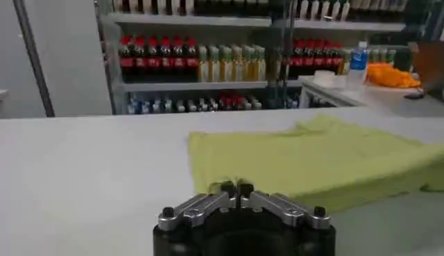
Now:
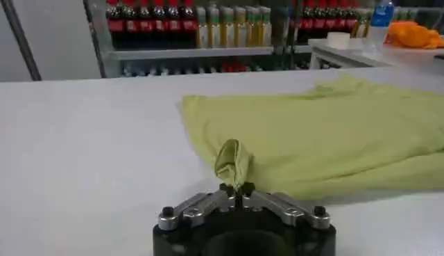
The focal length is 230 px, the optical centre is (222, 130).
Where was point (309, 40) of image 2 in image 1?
[299, 76]
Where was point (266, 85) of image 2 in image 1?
[256, 123]
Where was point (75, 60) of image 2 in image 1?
[85, 89]
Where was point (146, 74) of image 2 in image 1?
[151, 104]
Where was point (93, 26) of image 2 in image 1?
[107, 63]
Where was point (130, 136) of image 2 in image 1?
[149, 167]
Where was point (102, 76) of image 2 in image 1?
[112, 108]
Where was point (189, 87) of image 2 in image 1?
[193, 124]
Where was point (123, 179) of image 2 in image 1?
[147, 199]
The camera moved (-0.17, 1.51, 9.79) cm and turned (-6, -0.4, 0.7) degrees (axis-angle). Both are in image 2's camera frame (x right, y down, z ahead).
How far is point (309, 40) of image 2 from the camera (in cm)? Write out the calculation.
Match in image 1: (299, 76)
Lens distortion: small
With the camera's turn undone = (299, 76) rotated by (6, 0.4, -0.7) degrees = (302, 49)
Shift in y = 49 - 40 = 9 px, too small to triangulate
Depth by eye ~ 124.8 cm
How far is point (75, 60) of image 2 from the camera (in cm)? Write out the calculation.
Match in image 1: (85, 89)
Lens distortion: small
With the camera's turn undone = (85, 89) rotated by (6, 0.4, -0.7) degrees = (83, 66)
Shift in x = 83 - 75 = 8 px, too small to triangulate
Depth by eye ~ 168.0 cm
